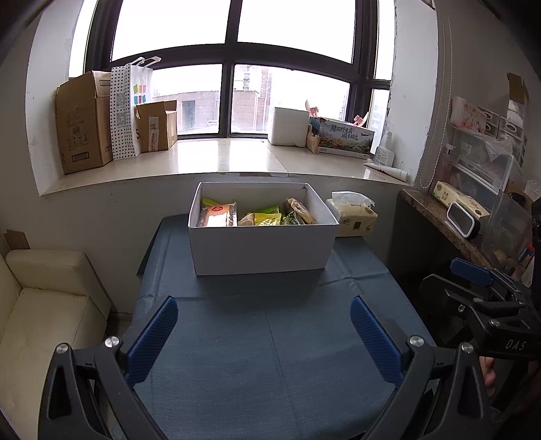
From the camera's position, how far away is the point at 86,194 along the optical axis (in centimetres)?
46.9

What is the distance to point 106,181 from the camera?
0.481 m

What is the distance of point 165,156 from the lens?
68.7cm

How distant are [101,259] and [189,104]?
2.723 feet

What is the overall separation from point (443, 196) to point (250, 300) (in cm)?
80.9

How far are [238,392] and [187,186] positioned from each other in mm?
510

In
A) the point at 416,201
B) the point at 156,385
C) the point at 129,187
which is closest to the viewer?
the point at 156,385

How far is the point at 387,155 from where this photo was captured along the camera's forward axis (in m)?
0.798

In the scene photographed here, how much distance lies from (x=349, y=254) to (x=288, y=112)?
0.661 metres

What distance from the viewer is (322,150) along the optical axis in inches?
35.12

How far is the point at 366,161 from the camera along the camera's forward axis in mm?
911

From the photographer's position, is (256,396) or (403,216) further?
(403,216)

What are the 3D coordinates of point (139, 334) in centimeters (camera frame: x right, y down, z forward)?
(-5.7, 4.8, 6.8)

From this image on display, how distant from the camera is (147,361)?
66 millimetres

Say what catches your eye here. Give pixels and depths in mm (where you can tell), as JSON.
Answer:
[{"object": "snacks", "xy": [256, 216]}, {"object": "blue-clothed counter", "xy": [269, 358], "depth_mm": 273}, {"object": "white box", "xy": [259, 248], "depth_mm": 391}]

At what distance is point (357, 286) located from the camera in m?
0.418

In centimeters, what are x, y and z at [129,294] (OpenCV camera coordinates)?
(-61.1, 30.9, 71.6)

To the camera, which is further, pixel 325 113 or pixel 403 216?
pixel 325 113
